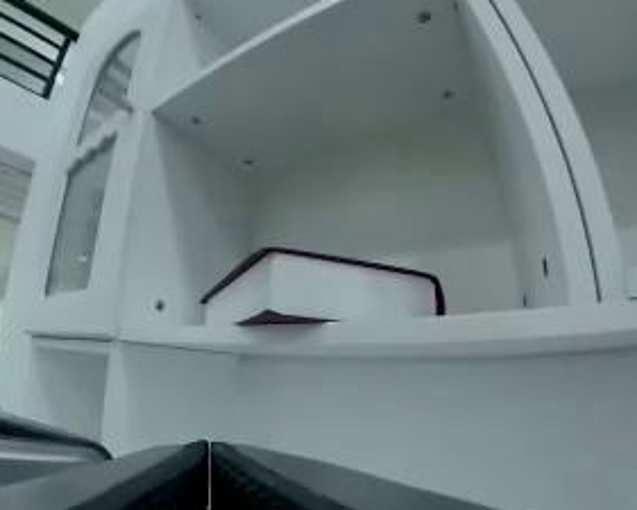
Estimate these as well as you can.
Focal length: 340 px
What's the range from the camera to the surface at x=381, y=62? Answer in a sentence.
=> It's 39.2 cm away.
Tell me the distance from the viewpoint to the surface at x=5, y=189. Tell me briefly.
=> Close to 189.9 cm.
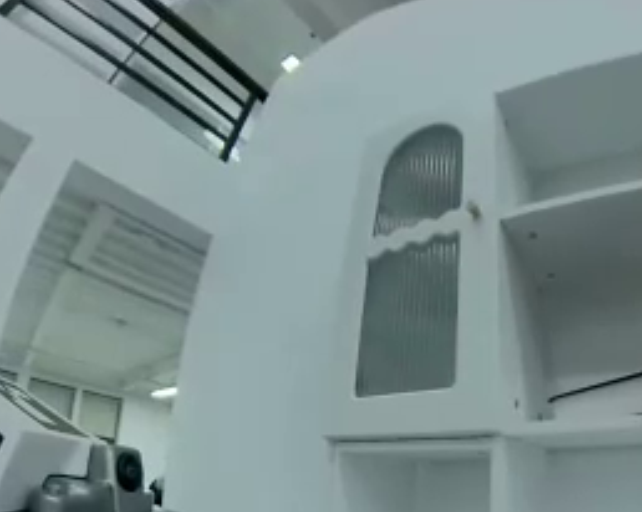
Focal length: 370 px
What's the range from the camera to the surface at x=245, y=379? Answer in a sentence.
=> It's 127.9 cm away.
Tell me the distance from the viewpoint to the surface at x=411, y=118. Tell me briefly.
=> Close to 81.5 cm.
